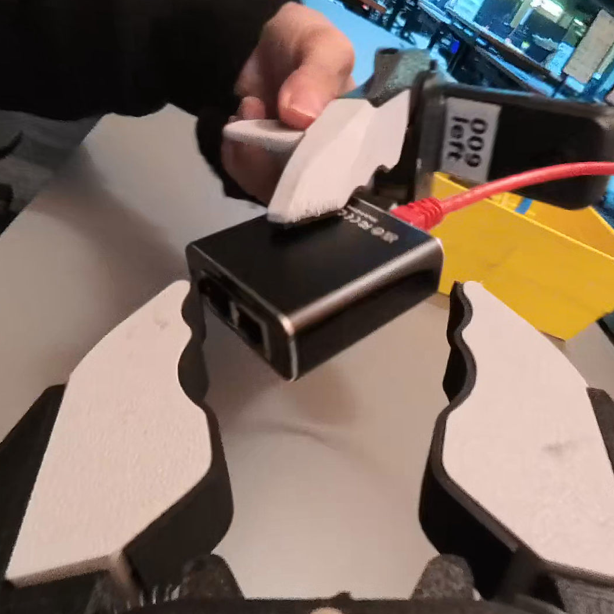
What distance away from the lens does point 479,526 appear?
0.213 ft

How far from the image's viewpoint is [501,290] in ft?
1.407

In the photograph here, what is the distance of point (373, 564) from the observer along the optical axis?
8.51 inches

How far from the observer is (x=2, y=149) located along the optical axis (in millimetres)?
401

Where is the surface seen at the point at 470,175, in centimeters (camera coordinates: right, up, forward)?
(8.7, 6.8, 24.1)

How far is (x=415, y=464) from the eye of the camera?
271 mm

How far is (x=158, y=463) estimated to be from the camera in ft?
0.245

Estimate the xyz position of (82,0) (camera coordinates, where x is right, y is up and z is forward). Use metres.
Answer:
(-0.110, 0.153, 0.242)

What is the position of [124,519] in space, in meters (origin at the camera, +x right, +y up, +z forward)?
(-0.025, -0.030, 0.067)

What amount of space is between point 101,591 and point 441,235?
373 mm

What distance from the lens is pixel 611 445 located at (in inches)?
2.93

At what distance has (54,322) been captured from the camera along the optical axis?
0.244 m

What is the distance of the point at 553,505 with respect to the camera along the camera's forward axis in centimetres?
6.6

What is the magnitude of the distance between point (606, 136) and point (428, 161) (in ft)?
0.248
